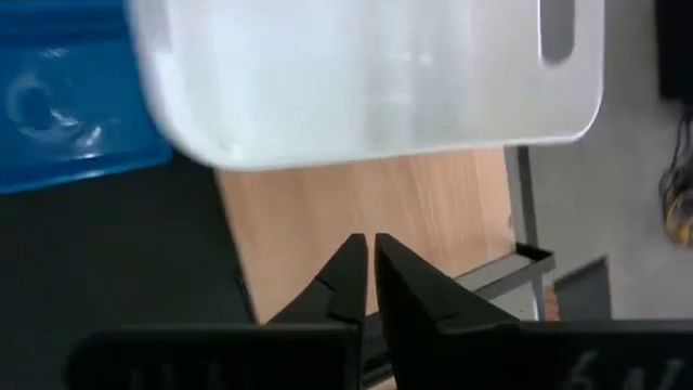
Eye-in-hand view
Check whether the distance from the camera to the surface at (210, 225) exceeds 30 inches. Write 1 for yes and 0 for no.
0
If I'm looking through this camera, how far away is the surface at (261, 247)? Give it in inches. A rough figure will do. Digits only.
8
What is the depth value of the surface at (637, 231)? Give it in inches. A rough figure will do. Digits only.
80
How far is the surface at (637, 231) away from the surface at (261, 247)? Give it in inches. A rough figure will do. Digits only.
100
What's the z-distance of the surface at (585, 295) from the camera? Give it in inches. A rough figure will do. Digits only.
73
